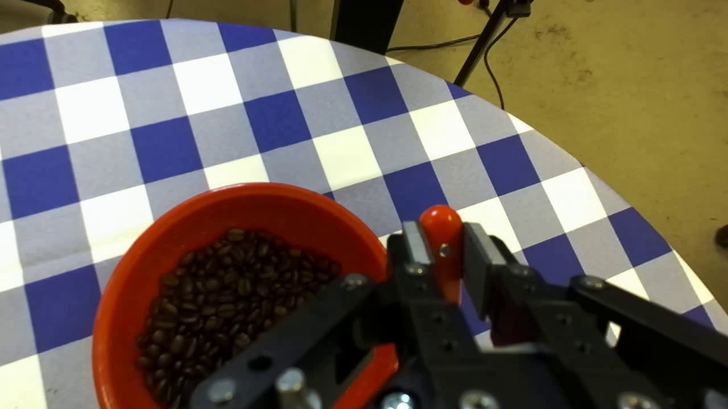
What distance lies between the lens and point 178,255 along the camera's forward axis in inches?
9.68

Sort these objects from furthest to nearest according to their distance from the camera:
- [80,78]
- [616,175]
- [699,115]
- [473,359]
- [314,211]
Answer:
[699,115] > [616,175] > [80,78] > [314,211] > [473,359]

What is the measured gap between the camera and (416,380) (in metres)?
0.087

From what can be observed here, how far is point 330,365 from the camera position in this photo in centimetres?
10.4

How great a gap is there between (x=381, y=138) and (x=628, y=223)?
0.206m

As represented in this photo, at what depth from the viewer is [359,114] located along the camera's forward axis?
0.322m

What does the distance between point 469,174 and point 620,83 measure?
135.1 cm

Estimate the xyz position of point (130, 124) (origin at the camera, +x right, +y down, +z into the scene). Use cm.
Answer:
(-16.4, -5.6, 29.3)

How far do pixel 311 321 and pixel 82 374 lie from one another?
223 mm

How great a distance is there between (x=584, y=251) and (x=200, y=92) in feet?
1.021

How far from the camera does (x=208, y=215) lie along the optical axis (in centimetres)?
23.8

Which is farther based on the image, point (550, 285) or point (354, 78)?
point (354, 78)

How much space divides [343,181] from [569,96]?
1263mm

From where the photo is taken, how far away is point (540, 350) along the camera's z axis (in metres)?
0.093

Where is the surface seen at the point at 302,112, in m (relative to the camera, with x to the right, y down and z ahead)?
(-0.046, -0.069, 0.315)

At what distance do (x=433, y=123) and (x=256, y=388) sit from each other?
0.912 feet

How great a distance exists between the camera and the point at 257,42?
0.326 meters

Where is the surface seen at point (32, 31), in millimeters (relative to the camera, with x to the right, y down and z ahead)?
(-239, -125, 302)

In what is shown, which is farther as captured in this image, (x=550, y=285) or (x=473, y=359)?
(x=550, y=285)

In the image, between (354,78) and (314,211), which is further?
(354,78)

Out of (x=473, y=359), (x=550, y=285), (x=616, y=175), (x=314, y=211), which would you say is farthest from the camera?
(x=616, y=175)

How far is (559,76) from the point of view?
4.397 ft

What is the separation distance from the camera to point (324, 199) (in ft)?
0.803
